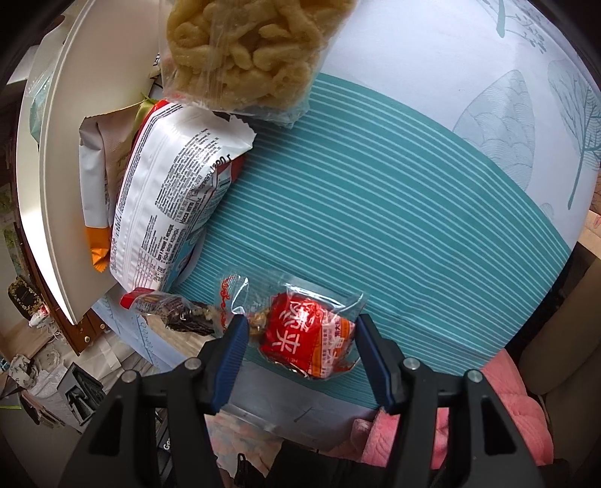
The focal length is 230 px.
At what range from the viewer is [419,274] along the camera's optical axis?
11.4 cm

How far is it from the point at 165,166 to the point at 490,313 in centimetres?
20.5

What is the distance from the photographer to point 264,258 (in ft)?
0.445

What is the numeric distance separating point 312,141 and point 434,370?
180mm

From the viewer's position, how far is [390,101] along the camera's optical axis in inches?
3.18

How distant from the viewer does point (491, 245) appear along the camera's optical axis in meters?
0.094

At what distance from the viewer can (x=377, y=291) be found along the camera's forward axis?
0.126 metres

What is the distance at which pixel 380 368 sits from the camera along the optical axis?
3.04 inches

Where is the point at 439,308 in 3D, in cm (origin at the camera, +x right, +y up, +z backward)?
(8.4, -3.1, -12.0)

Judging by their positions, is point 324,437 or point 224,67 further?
point 324,437

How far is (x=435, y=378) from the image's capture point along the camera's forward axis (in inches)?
2.50

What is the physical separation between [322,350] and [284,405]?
16.8cm

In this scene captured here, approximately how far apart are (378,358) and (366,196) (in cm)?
7.3

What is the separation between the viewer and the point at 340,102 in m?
0.087

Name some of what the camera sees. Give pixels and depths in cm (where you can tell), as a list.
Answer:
- red packet (308, 338): 10.7 cm
- teal striped band (376, 210)

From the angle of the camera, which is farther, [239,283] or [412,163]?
[239,283]

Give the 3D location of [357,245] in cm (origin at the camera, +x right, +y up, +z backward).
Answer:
(2.9, 0.7, -11.7)

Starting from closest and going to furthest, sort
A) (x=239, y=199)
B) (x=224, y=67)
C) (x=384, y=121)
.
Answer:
(x=224, y=67) < (x=384, y=121) < (x=239, y=199)
